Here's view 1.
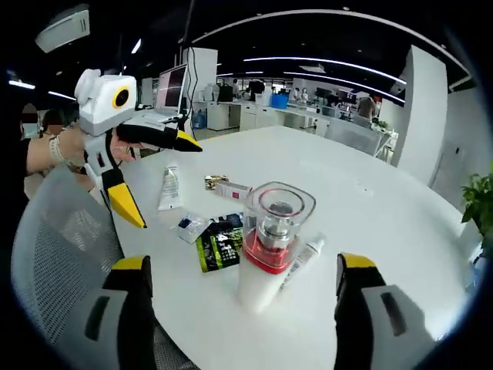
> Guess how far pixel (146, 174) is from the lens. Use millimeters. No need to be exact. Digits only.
439
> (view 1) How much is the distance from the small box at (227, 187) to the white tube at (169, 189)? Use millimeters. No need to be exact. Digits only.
139
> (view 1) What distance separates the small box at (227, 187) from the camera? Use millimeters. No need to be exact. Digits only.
359
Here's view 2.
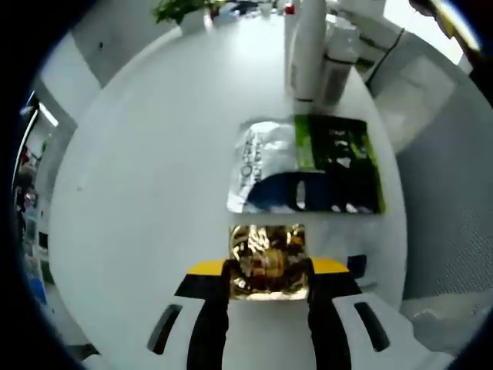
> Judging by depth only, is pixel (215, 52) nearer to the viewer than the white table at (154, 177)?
no
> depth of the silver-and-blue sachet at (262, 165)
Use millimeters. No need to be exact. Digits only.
157
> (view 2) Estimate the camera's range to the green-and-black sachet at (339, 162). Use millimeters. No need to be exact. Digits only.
151
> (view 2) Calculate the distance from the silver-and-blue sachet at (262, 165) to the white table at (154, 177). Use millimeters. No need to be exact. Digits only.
134
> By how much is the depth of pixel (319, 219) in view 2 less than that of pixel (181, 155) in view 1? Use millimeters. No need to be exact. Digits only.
437
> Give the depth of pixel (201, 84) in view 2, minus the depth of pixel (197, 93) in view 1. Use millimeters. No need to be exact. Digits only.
-3546
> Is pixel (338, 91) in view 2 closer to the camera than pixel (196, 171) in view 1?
yes
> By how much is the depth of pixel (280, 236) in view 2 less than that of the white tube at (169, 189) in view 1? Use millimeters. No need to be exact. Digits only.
217
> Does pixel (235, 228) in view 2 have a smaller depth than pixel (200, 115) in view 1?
yes
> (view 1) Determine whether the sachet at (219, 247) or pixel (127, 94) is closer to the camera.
pixel (127, 94)
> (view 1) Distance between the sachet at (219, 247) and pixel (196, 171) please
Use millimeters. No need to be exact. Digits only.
281
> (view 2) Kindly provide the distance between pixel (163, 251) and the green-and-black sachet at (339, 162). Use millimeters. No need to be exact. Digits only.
204
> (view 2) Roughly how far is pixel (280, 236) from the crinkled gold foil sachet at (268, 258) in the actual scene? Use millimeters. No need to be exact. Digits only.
22
